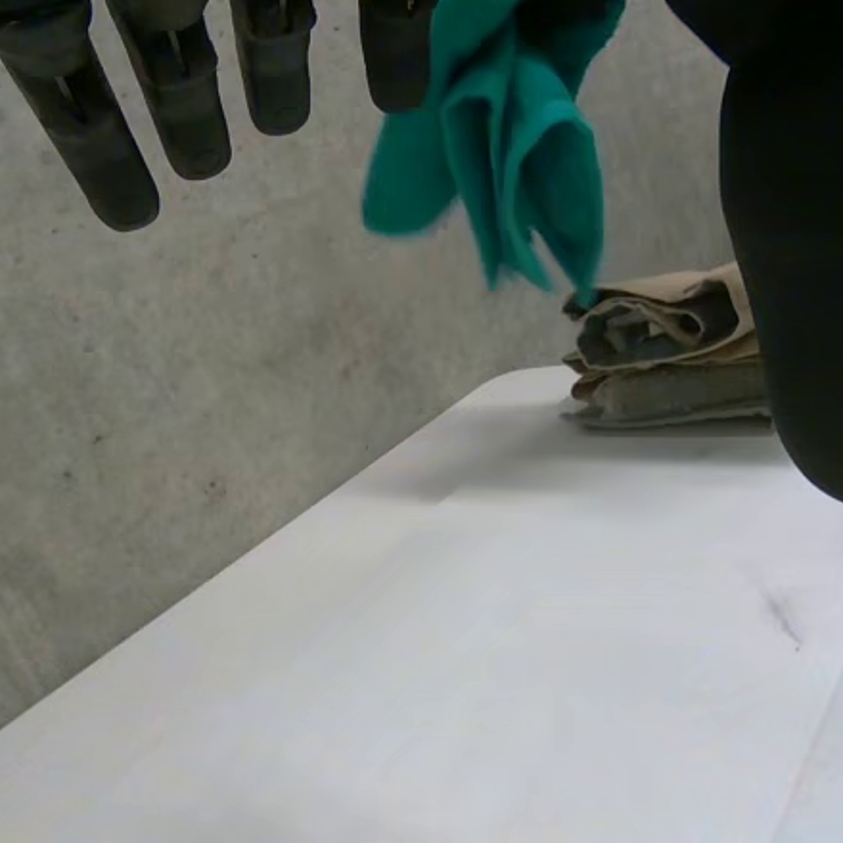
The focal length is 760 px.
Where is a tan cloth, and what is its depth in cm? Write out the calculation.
Location: (669, 353)
Edge pixels: (649, 278), (673, 422)
Apparent size = √((673 − 649)² + (422 − 278)²) = 146 px
Physical size ≈ 12.2 cm
Distance = focal length × physical size / apparent size = 760 × 12.2 / 146 = 63.5 cm
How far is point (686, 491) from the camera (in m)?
0.540
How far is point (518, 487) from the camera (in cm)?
64.9
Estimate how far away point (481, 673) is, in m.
0.434
